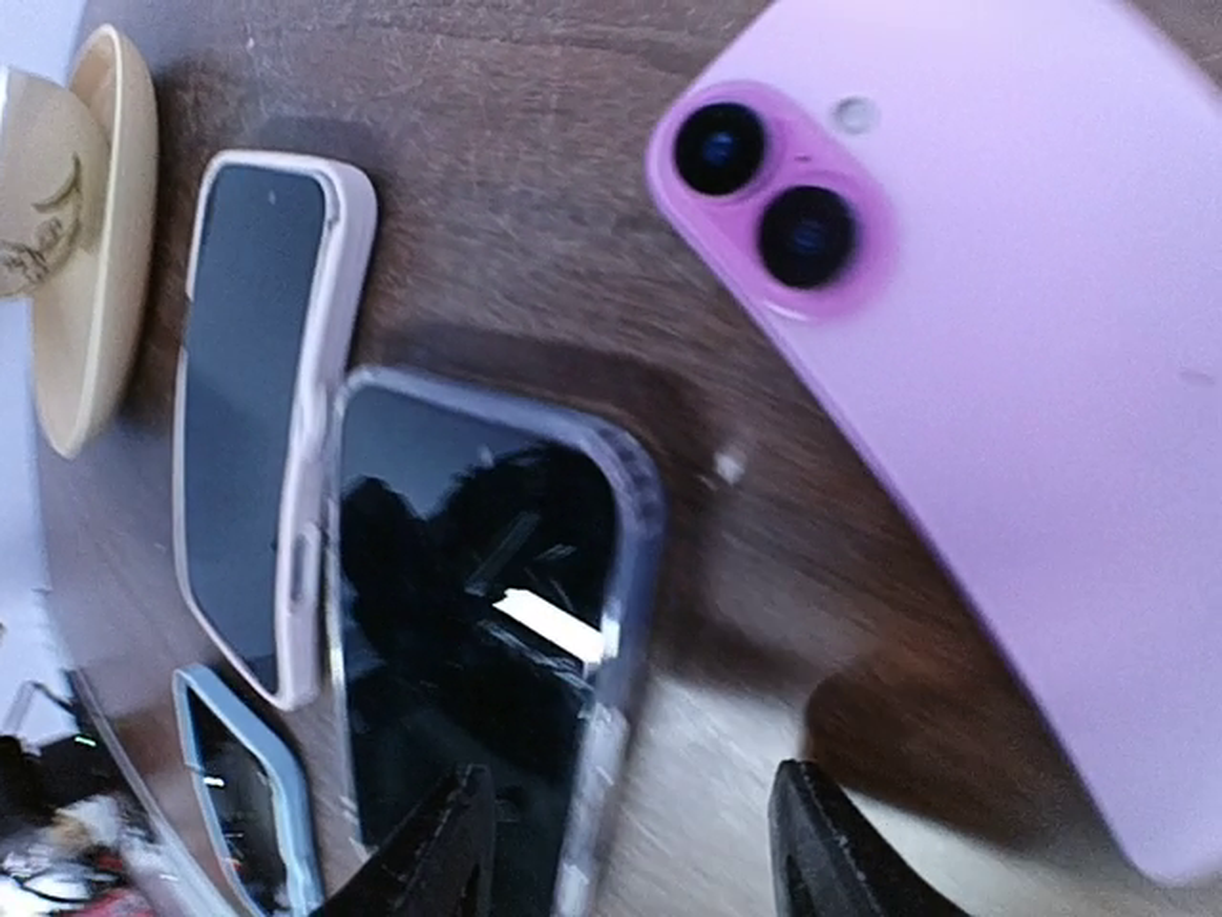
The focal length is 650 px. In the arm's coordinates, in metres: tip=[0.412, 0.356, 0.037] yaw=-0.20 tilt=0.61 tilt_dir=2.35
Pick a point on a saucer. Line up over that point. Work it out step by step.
Saucer: at (125, 100)
Where the gripper would land: (688, 743)
Gap right in the image ≈ -0.192 m
Gap up in the image ≈ 0.179 m
Image right, in the arm's axes = (cos(yaw), sin(yaw)) = (cos(-0.20), sin(-0.20)) = (0.980, -0.199)
Image up, in the arm's axes = (-sin(yaw), cos(yaw)) = (0.199, 0.980)
Move = gap right * image right + gap up * image up = -0.192 * (0.980, -0.199) + 0.179 * (0.199, 0.980) = (-0.153, 0.214) m
New position = tip + move = (0.412, 0.356) + (-0.153, 0.214) = (0.259, 0.570) m
Length of the move = sqrt((-0.153)^2 + 0.214^2) = 0.263 m
Lined up before the move (within 0.02 m)? 0.263 >= 0.02, so no
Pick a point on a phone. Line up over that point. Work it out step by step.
Phone: at (287, 220)
Where the gripper would land: (688, 743)
Gap right in the image ≈ -0.091 m
Gap up in the image ≈ 0.108 m
Image right, in the arm's axes = (cos(yaw), sin(yaw)) = (cos(-0.20), sin(-0.20)) = (0.980, -0.199)
Image up, in the arm's axes = (-sin(yaw), cos(yaw)) = (0.199, 0.980)
Move = gap right * image right + gap up * image up = -0.091 * (0.980, -0.199) + 0.108 * (0.199, 0.980) = (-0.068, 0.124) m
New position = tip + move = (0.412, 0.356) + (-0.068, 0.124) = (0.344, 0.480) m
Length of the move = sqrt((-0.068)^2 + 0.124^2) = 0.141 m
Lined up before the move (within 0.02 m)? 0.141 >= 0.02, so no
